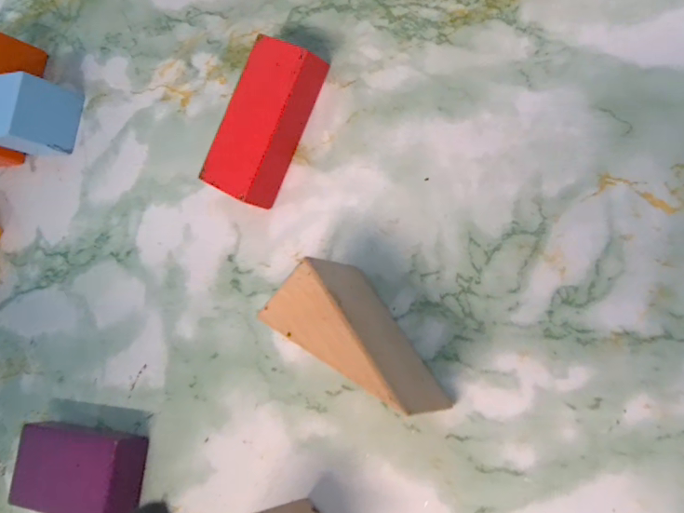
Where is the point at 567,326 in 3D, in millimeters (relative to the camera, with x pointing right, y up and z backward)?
(70, -19, -184)

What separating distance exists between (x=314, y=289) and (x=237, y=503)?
3.46 inches

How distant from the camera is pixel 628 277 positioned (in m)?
0.17

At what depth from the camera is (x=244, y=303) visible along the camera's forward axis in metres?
0.26

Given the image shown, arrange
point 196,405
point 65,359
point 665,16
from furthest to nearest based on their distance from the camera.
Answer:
point 65,359
point 196,405
point 665,16

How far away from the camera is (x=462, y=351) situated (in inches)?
7.94

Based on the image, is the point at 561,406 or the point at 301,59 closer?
the point at 561,406

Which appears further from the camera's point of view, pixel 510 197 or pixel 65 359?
pixel 65 359

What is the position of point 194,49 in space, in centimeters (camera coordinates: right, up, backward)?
(-6.4, 9.0, -29.6)

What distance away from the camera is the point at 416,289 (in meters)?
0.21

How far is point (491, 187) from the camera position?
20.3 centimetres

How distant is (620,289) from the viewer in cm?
17.6

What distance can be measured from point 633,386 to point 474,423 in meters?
0.05

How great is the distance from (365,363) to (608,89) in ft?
0.36

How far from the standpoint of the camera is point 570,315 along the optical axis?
0.602 feet

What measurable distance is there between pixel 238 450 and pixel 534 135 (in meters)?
0.15

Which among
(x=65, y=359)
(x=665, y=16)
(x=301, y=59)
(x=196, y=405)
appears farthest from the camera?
(x=65, y=359)

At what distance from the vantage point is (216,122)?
11.02 inches

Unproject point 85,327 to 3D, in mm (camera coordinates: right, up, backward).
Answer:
(-107, -26, -304)

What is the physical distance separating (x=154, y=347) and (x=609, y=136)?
19.6 cm

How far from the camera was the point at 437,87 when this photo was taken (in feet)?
0.72

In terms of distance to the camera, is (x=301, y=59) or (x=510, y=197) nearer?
(x=510, y=197)

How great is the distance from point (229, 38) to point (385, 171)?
0.11 meters
